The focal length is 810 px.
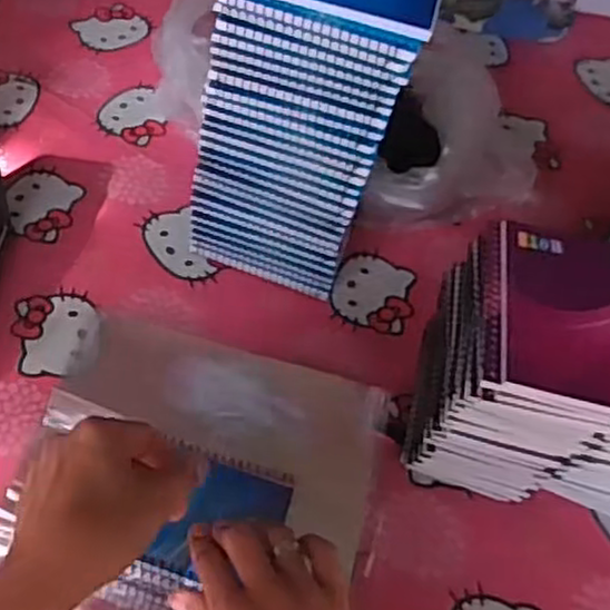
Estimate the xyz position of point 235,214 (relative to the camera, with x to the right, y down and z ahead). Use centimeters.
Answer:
(-6.1, -7.9, 68.5)

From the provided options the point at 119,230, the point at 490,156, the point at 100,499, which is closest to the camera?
the point at 100,499

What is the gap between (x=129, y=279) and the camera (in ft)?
2.311

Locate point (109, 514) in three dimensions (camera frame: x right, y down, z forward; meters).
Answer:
(-0.099, 0.104, 0.405)

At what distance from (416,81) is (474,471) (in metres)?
0.403

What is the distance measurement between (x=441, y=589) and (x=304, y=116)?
353mm

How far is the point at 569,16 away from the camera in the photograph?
981mm

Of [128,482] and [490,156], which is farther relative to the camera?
[490,156]

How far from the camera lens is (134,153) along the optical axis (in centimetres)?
78.7

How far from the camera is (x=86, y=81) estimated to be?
32.76 inches

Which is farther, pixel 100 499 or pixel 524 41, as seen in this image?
pixel 524 41

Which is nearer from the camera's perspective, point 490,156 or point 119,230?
point 119,230

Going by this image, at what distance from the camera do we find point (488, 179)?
803 millimetres

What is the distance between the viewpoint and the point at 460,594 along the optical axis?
615 mm

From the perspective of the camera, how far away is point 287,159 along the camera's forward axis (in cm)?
61.3

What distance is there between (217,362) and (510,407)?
0.240 m

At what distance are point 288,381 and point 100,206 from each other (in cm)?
25.1

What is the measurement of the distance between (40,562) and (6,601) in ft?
0.073

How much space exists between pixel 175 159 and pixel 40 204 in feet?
0.463

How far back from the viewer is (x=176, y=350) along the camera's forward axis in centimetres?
66.8

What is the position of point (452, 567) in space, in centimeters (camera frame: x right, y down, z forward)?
(10.4, 18.8, 62.4)

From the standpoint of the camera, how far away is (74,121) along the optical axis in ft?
2.625

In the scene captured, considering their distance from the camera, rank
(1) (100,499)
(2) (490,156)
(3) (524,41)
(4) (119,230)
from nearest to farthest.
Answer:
1. (1) (100,499)
2. (4) (119,230)
3. (2) (490,156)
4. (3) (524,41)
